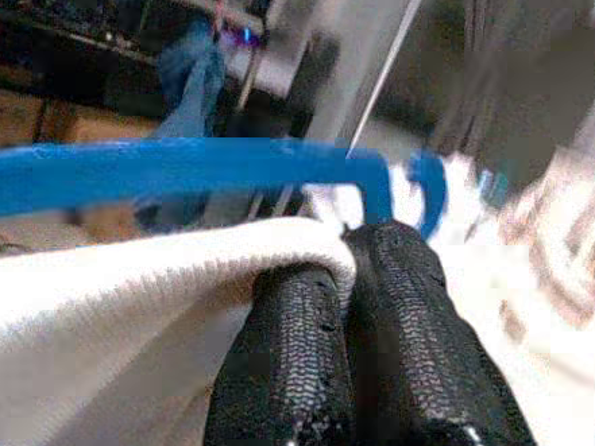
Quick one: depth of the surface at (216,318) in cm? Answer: 8.0
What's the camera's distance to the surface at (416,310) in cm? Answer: 6.9
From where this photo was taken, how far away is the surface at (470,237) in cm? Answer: 71.4
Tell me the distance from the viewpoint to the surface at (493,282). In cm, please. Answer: 56.7
